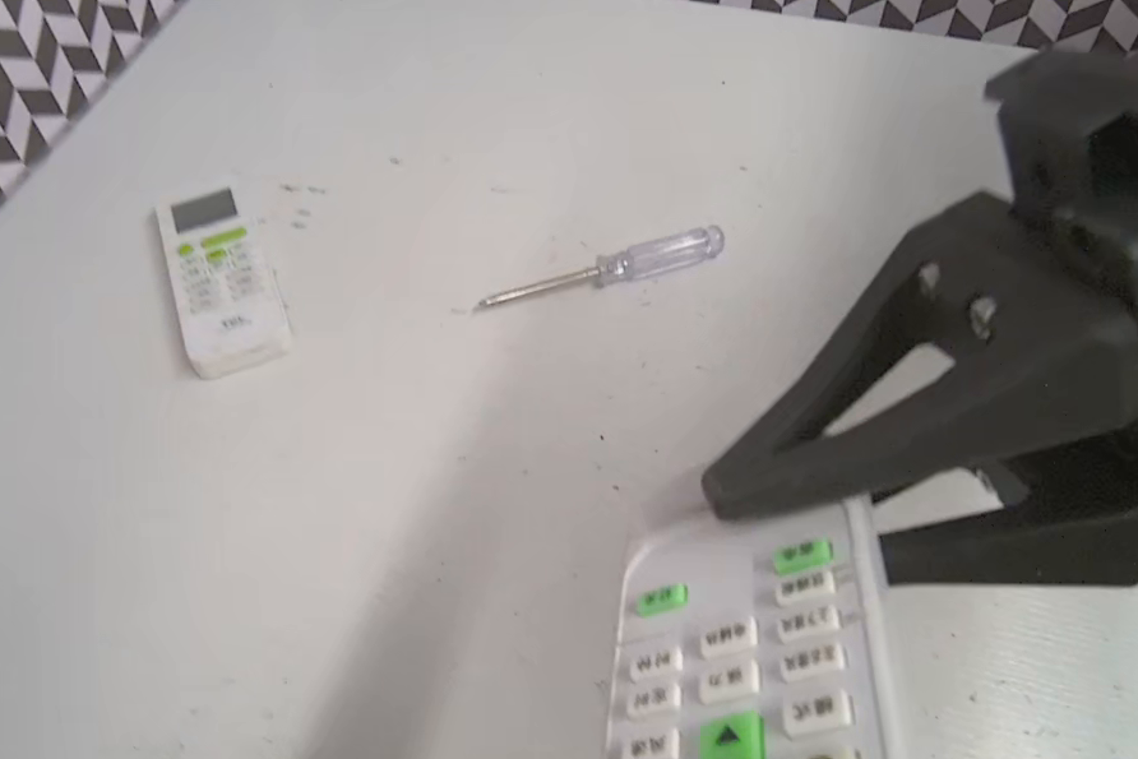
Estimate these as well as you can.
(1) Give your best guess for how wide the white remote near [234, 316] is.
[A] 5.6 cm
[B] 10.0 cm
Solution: [A]
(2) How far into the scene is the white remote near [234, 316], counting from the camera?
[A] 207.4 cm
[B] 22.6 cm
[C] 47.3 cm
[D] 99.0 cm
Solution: [C]
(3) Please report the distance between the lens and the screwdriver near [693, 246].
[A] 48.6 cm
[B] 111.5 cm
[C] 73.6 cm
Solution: [A]
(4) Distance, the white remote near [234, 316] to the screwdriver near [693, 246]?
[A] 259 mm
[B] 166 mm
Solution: [A]
